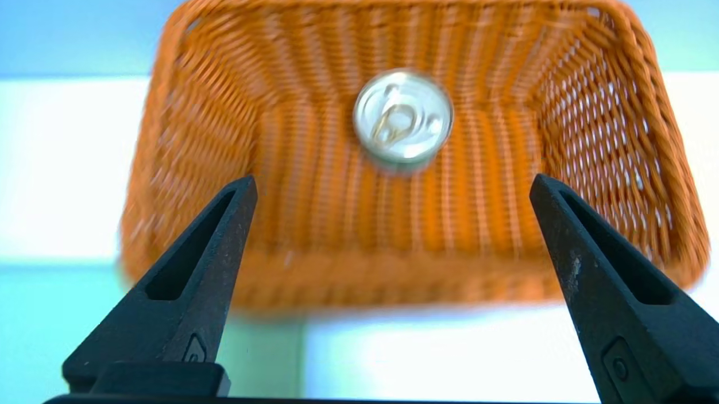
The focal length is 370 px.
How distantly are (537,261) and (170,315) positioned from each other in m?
0.243

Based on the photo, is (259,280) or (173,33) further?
(173,33)

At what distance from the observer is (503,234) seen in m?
0.268

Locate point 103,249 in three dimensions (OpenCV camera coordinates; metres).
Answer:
(-0.188, 0.035, 0.273)

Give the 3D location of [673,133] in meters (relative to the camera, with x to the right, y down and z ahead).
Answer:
(0.169, -0.037, 0.198)

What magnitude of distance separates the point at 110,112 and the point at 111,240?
0.116 metres

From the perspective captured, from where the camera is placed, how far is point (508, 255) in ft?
0.862

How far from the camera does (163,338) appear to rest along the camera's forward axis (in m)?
0.064

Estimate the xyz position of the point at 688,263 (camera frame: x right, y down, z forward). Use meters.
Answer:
(0.159, 0.030, 0.178)

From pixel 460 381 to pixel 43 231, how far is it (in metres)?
0.322

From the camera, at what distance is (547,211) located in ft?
0.358

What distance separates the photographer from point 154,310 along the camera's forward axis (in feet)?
0.230

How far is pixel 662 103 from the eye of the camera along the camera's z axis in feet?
0.676

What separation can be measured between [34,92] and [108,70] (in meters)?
0.068

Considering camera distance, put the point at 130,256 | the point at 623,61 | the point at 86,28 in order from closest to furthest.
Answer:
1. the point at 130,256
2. the point at 623,61
3. the point at 86,28

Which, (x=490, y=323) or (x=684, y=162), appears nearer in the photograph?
(x=684, y=162)

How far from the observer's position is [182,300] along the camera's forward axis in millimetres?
72

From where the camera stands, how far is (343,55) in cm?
27.6

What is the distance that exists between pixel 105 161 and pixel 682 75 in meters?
0.493

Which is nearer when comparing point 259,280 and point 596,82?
point 259,280

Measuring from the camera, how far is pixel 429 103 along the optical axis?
28.1 centimetres

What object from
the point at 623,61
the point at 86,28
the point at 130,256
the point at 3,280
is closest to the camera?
the point at 130,256
